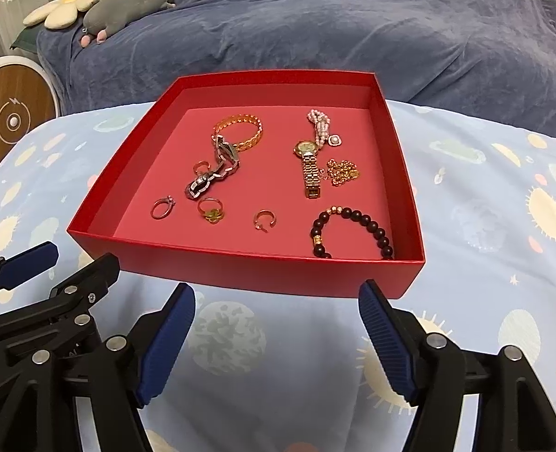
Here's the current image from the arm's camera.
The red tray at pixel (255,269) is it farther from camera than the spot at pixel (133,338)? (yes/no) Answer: Yes.
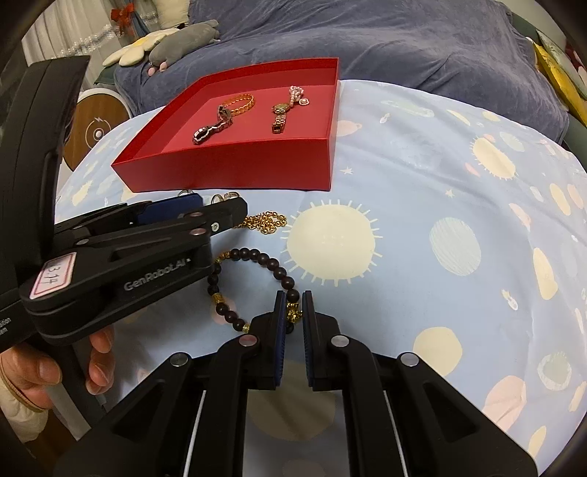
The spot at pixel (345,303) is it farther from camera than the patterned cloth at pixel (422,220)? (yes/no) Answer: No.
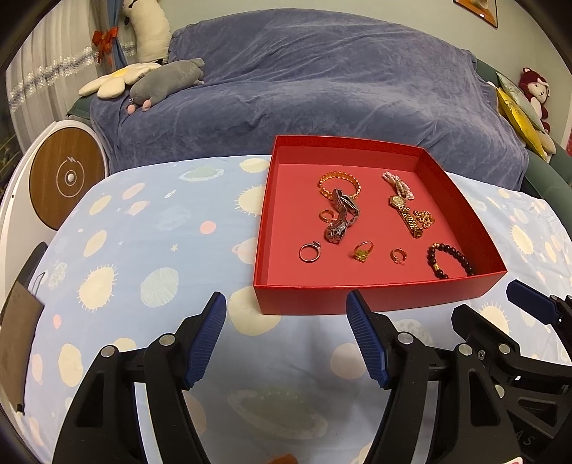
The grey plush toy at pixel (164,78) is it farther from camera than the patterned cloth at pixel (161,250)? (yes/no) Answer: Yes.
